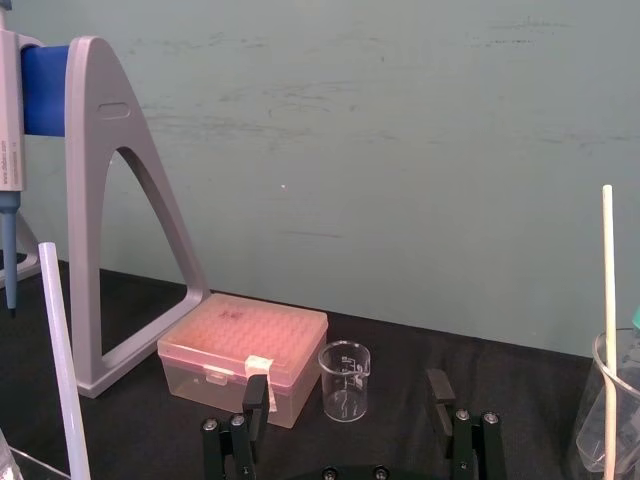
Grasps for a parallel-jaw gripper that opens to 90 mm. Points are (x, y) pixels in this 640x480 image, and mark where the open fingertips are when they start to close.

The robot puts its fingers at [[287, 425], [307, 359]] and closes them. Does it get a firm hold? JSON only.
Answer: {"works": false, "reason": "slips"}

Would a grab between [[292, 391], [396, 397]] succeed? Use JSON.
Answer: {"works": false, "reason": "blocked"}

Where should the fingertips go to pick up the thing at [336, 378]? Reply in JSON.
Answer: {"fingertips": [[311, 395], [377, 396]]}

